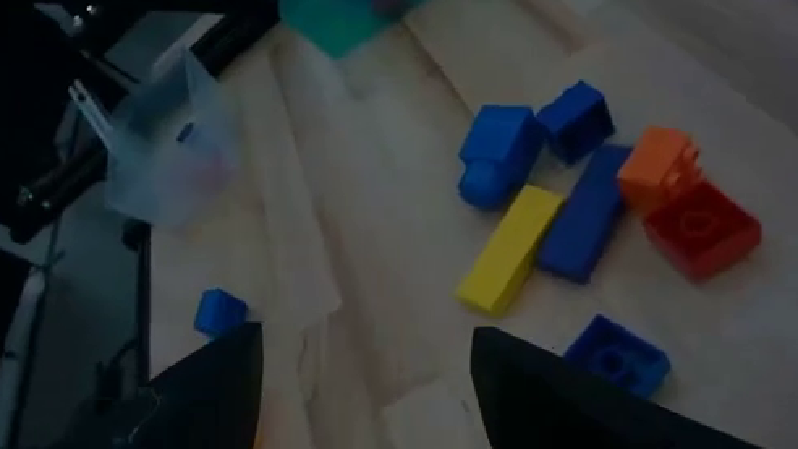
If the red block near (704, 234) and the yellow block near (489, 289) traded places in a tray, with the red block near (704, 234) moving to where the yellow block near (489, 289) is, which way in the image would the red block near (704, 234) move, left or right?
left
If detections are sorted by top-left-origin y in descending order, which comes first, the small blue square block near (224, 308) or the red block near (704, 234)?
the small blue square block
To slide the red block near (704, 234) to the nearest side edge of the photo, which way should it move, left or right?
right
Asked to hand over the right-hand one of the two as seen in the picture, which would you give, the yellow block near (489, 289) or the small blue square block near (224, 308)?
the yellow block
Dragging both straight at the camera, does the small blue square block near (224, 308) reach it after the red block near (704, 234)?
yes
